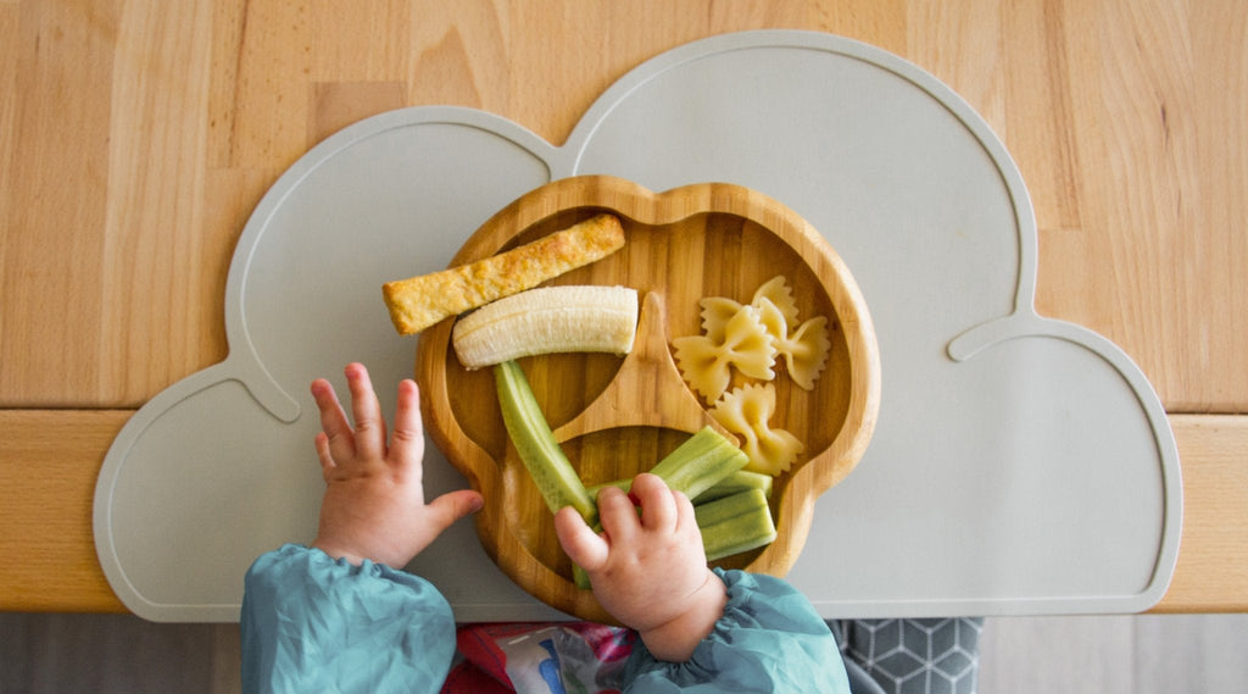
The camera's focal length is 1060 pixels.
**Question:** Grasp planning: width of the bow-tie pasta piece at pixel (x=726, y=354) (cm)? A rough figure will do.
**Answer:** Close to 4 cm.

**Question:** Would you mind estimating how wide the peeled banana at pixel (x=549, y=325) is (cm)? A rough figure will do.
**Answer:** I'd say 3 cm.

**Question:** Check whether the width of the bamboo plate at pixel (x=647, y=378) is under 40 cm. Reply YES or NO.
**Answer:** YES

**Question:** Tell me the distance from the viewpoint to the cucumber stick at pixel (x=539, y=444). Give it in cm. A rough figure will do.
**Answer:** Around 43 cm.

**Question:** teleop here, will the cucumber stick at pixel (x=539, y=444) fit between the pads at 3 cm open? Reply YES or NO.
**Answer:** YES

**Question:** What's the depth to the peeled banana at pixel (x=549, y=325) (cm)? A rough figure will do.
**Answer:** I'd estimate 44 cm.

